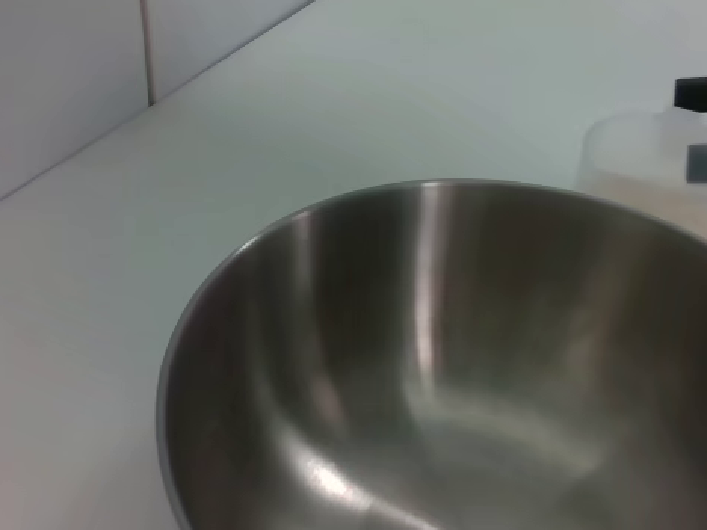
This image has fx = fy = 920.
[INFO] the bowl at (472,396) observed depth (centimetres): 38.7
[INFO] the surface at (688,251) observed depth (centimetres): 35.3
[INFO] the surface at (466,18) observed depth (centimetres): 66.4
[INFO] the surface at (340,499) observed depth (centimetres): 34.6
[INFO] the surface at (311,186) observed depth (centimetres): 50.1
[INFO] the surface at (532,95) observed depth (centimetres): 58.7
